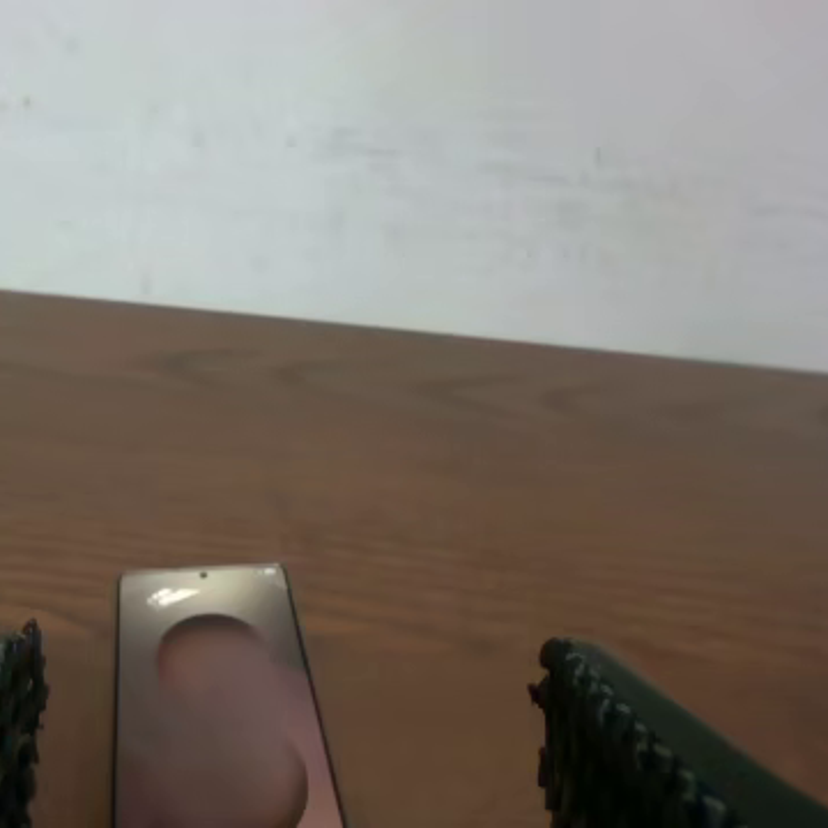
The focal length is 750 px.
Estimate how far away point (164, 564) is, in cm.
35.3
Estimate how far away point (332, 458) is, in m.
0.450
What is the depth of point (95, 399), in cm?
46.9
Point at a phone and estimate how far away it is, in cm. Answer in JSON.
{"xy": [221, 760], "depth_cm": 26.3}
